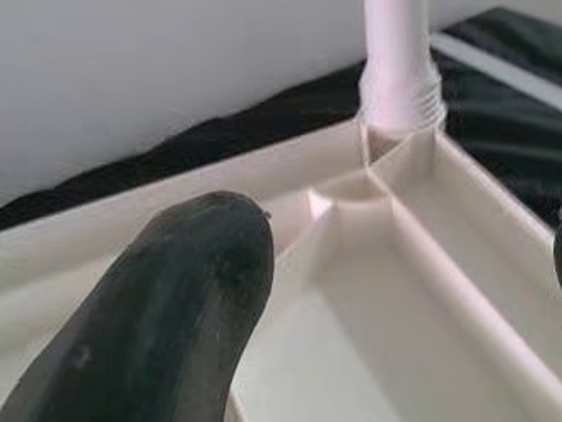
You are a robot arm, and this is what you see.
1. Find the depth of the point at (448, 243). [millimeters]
372 mm
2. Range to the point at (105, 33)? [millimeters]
467 mm
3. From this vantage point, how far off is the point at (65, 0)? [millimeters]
447 mm
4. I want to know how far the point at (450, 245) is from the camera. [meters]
0.371 m
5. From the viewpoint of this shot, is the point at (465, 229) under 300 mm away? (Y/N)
N
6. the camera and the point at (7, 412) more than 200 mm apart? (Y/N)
N
